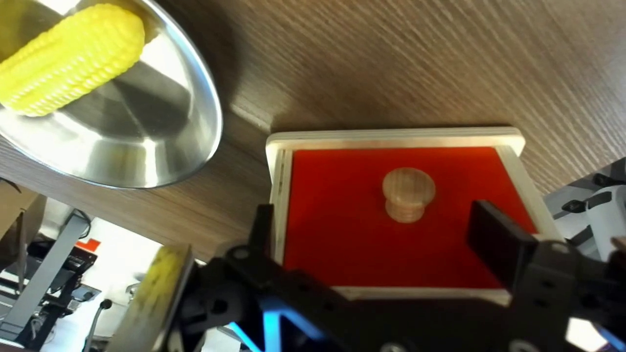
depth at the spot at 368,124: 8.4 inches
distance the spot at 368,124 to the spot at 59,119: 7.4 inches
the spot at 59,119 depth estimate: 8.6 inches
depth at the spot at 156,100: 8.4 inches
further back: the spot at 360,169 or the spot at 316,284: the spot at 360,169
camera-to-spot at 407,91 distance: 7.7 inches
